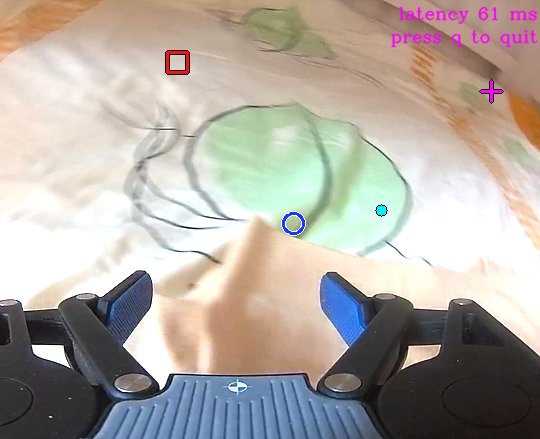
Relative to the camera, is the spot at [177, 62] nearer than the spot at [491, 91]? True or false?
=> True
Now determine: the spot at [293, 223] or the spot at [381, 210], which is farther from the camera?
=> The spot at [381, 210]
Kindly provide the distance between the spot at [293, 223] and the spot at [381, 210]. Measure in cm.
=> 10.7 centimetres
